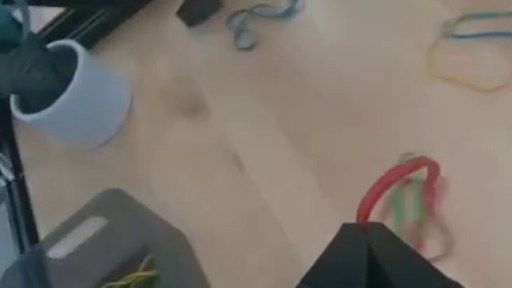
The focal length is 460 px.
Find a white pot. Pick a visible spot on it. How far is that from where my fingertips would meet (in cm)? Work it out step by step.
Where the fingertips would meet: at (356, 257), depth ≈ 10.9 cm
White pot: at (82, 120), depth ≈ 46.6 cm
Ahead = object depth - fingertip depth = 46.6 - 10.9 = 35.7 cm
Right of the fingertips ≈ -24.7 cm
Down from the fingertips ≈ -8.0 cm
Straight-line distance = √(ahead² + right² + down²) = √(35.7² + (-24.7)² + (-8.0)²) = 44.1 cm
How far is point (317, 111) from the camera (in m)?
0.420
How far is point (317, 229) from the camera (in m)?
0.375
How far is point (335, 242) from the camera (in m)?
0.096
